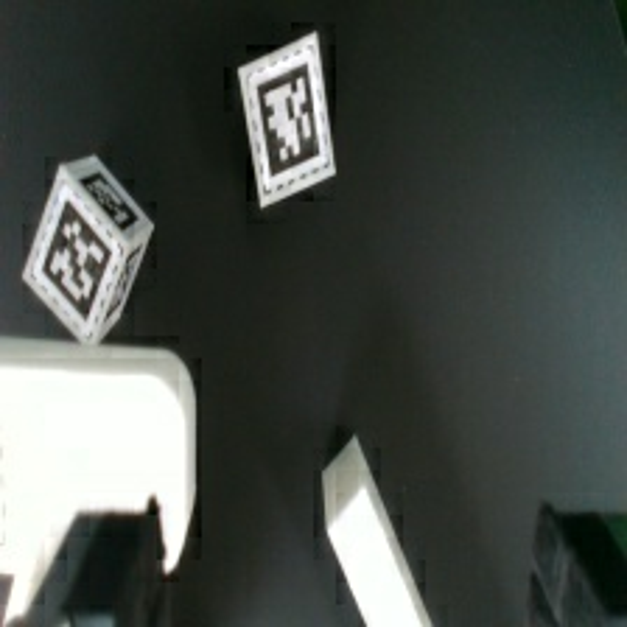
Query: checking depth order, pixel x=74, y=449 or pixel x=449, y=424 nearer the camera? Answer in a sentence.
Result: Pixel x=74, y=449 is nearer.
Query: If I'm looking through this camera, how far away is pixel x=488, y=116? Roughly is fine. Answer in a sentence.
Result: It's roughly 20 cm from the lens.
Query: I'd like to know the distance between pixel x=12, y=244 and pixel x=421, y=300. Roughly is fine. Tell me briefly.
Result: About 19 cm.
